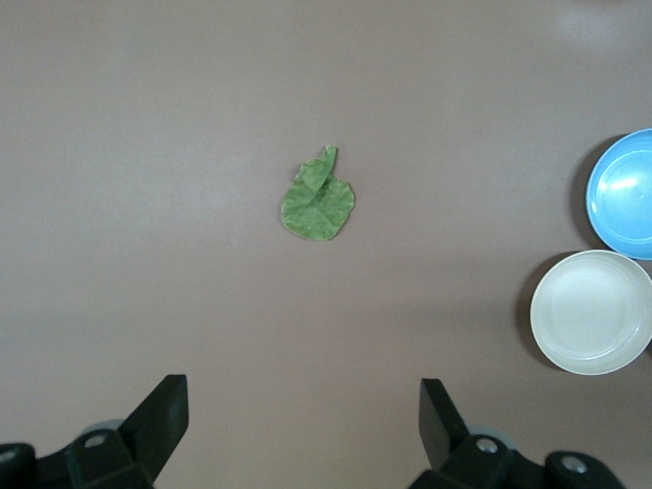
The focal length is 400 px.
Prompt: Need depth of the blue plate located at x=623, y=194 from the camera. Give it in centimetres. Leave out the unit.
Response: 60.7

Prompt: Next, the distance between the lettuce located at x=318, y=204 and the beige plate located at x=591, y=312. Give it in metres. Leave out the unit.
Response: 0.467

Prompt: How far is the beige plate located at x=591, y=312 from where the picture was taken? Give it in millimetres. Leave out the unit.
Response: 624

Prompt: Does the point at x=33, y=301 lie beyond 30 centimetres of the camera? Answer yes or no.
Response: yes

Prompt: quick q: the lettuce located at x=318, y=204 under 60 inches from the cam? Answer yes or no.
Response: yes

